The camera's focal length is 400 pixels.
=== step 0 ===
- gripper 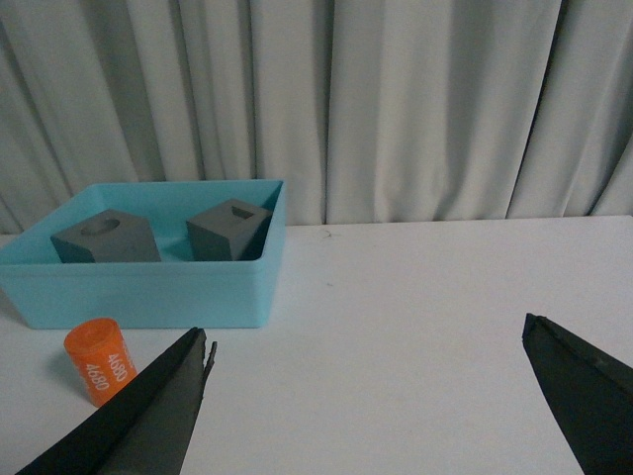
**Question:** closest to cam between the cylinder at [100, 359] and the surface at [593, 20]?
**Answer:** The cylinder at [100, 359] is closer.

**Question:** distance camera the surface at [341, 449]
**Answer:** That's 34.8 centimetres.

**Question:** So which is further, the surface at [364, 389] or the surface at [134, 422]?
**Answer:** The surface at [364, 389], by depth.

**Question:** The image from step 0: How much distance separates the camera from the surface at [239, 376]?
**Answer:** Its depth is about 42.1 centimetres.

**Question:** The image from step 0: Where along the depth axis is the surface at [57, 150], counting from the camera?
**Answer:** It's roughly 61.5 centimetres from the lens.

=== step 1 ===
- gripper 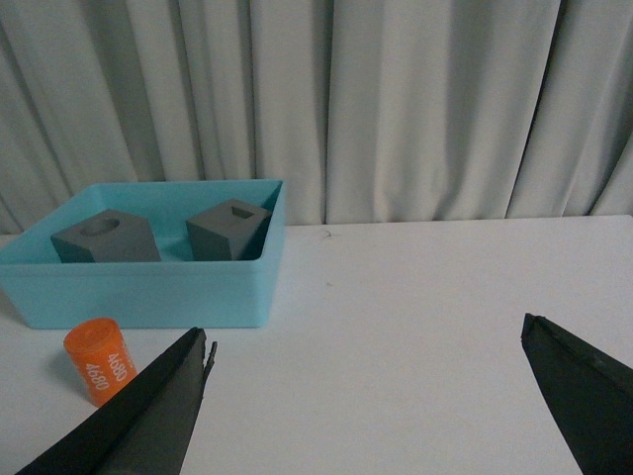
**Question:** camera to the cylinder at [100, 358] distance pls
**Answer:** About 35.6 centimetres.

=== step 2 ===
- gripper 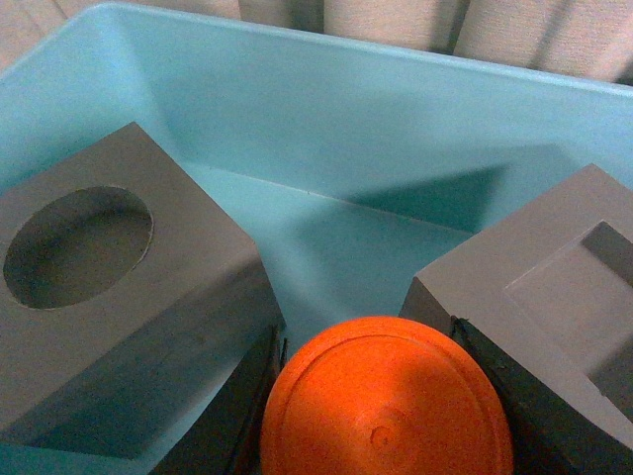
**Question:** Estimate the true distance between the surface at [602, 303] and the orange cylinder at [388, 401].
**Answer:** Somewhere around 9.5 centimetres.

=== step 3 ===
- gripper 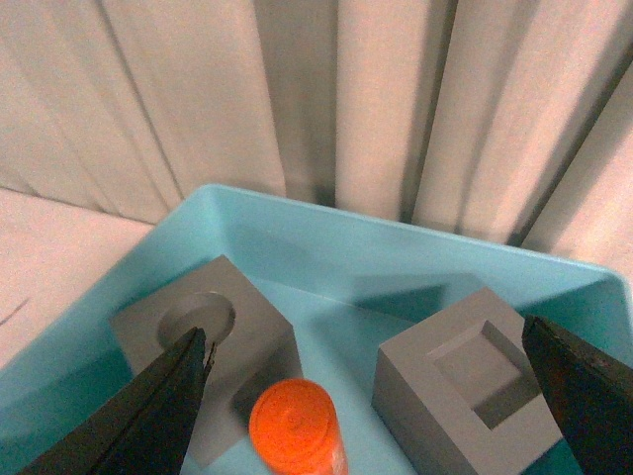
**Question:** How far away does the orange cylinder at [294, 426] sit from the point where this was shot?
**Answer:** Its depth is about 20.6 centimetres.

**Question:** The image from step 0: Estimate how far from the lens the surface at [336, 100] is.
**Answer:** 56.9 centimetres or so.

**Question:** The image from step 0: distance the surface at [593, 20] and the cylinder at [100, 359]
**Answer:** Approximately 70.3 centimetres.

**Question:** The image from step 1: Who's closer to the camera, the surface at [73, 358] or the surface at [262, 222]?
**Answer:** The surface at [73, 358], by the look of it.

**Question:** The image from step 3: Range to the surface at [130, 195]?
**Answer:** 44.5 centimetres from the camera.

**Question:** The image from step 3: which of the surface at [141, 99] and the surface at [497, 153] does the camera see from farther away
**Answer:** Looks like the surface at [141, 99].

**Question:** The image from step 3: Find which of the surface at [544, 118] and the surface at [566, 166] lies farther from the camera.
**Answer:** The surface at [566, 166], by depth.

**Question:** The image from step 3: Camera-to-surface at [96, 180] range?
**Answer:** The camera is 44.5 centimetres from the surface at [96, 180].

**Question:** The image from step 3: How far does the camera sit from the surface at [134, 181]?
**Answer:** It's 42.5 centimetres away.

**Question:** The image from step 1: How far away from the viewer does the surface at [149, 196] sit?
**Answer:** I'd estimate 64.5 centimetres.

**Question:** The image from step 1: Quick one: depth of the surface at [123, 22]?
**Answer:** Somewhere near 53.6 centimetres.

